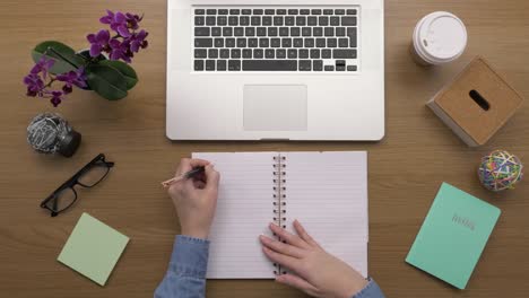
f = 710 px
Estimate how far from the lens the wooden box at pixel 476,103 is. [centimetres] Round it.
about 115 cm

